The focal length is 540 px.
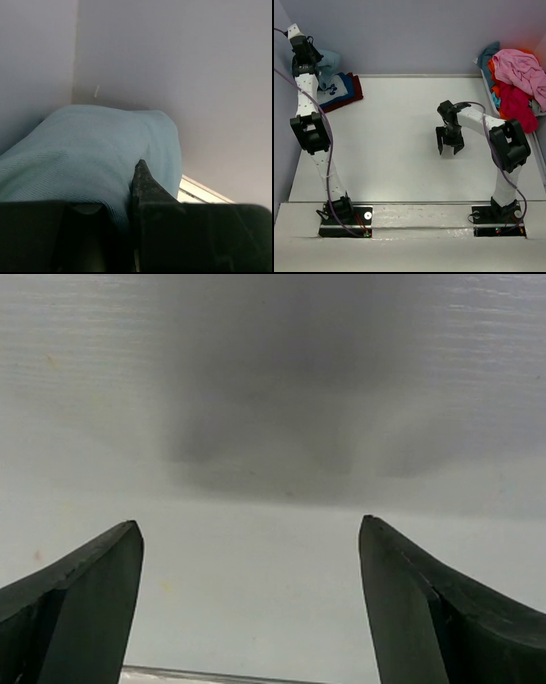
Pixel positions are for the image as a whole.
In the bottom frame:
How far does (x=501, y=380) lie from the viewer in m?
0.12

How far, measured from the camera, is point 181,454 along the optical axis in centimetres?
15.6

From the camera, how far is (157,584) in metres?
0.23

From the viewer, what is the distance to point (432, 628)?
3.32 inches

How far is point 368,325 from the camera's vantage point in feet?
0.38

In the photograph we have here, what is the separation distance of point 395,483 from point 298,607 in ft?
0.32

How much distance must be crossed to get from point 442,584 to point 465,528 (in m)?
0.09

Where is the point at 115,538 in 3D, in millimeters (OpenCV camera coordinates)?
(-37, 14, 126)

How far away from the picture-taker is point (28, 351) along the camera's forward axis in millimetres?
128

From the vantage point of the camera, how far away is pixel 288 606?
237mm

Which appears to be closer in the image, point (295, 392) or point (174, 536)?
point (295, 392)

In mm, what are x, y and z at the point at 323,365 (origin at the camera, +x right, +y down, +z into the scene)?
(12, -27, 125)

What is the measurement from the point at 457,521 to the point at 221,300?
0.11 metres

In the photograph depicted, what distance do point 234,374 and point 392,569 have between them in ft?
0.19

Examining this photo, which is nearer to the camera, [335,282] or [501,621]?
[501,621]

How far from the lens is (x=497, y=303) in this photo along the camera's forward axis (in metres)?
0.11

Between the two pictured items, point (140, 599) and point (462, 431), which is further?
point (140, 599)
